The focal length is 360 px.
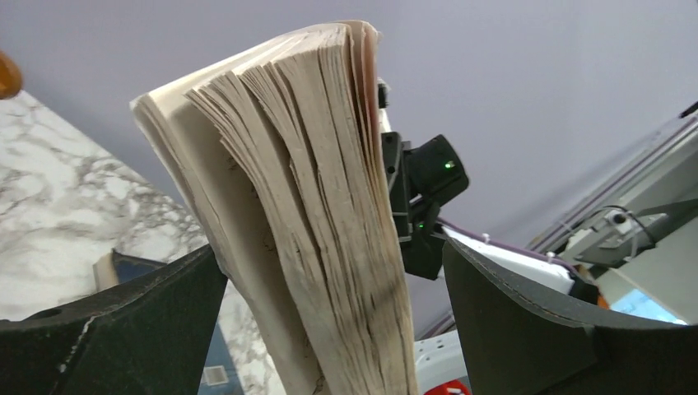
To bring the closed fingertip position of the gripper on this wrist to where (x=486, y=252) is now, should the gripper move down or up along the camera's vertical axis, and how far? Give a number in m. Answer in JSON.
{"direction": "down", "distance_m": 0.046}

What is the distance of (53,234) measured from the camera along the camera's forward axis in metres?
0.426

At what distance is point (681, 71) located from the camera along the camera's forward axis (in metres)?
0.699

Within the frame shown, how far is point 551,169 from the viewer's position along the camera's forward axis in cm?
76.3

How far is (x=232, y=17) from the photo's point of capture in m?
0.599

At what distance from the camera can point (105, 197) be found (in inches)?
21.11

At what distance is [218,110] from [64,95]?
709 millimetres

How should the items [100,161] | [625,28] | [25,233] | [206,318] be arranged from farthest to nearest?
[625,28] → [100,161] → [25,233] → [206,318]

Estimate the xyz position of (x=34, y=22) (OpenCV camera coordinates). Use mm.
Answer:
(-510, -287, 567)

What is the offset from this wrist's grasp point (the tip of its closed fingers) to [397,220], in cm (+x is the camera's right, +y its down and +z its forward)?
(4.8, -0.1, 17.4)

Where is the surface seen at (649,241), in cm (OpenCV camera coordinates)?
(55.4, 7.4, 65.6)

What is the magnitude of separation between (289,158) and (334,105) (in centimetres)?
2.2

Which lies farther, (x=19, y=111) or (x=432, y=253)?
(x=19, y=111)

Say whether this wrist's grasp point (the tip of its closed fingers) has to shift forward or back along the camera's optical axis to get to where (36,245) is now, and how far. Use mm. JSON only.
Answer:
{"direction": "forward", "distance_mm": 252}

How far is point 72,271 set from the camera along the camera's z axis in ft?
1.346

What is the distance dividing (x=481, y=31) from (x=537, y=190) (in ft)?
1.189

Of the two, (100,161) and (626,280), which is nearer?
(100,161)

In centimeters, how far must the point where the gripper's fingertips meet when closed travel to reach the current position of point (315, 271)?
3.0

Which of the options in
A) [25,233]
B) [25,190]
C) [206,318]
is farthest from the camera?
[25,190]

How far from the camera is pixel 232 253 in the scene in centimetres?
11.1

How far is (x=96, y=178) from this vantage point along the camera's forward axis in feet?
1.800

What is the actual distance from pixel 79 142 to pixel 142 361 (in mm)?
646

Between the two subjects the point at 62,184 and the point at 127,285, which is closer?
the point at 127,285

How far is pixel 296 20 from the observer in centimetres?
61.3

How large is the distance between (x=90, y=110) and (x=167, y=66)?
16.3 centimetres

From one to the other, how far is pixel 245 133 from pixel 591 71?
0.793 m

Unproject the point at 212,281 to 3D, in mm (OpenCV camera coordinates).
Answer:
(-51, 29, 130)
